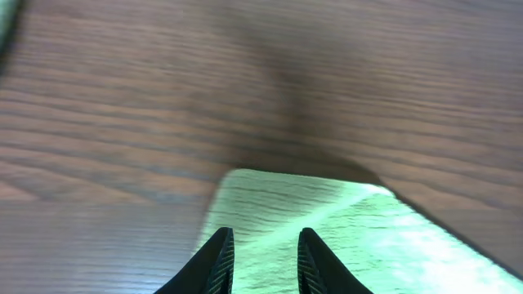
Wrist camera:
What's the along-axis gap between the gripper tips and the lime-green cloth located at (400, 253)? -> Around 0.068 m.
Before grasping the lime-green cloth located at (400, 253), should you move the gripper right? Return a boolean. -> True
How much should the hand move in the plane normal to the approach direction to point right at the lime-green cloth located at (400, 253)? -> Right: 0.101 m / down: 0.082 m.
